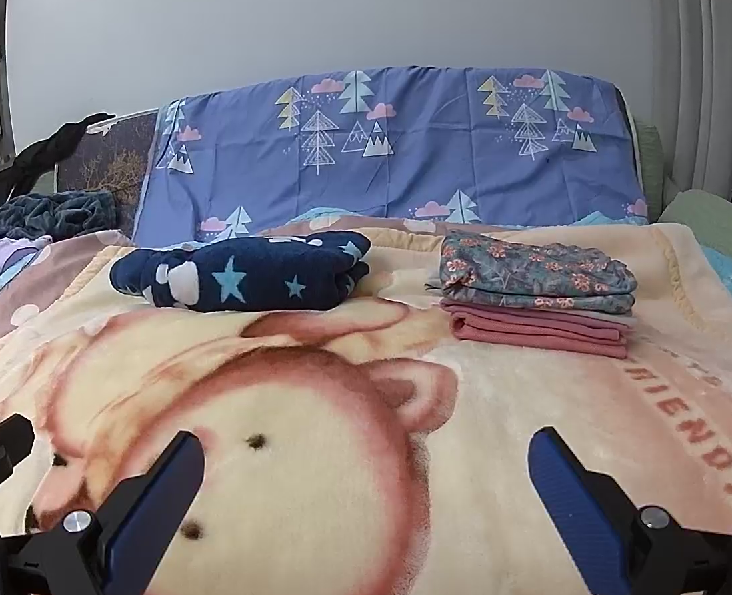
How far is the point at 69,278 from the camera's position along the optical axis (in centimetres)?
70.3

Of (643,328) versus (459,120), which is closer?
(643,328)

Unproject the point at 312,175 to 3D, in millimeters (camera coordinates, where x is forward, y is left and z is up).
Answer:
(1097, 149, 338)

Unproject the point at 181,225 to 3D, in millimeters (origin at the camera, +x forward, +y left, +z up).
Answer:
(1043, 511, 203)

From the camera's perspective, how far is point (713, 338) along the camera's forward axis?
1.413 ft

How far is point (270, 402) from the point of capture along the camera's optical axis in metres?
0.35

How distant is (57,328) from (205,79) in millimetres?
1036

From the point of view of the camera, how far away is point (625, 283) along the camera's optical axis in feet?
1.19

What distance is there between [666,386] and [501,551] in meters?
0.23

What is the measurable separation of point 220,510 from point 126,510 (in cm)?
21.6

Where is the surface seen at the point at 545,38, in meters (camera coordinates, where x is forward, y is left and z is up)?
(1.078, -0.595, 0.879)

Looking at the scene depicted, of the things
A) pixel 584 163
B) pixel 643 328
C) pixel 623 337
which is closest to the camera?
pixel 623 337

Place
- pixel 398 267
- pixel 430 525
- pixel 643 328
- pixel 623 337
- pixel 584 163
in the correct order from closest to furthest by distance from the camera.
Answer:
pixel 430 525 → pixel 623 337 → pixel 643 328 → pixel 398 267 → pixel 584 163

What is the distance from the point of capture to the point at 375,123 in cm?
108.2

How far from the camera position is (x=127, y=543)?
62mm

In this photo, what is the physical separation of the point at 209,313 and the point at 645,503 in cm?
51.4

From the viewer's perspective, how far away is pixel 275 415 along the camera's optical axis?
1.109 feet

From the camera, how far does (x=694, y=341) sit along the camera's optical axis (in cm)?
41.3

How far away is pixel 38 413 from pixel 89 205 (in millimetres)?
987

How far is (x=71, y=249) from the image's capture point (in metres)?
0.76

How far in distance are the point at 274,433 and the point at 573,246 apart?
0.53m

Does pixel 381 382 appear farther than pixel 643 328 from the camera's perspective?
No
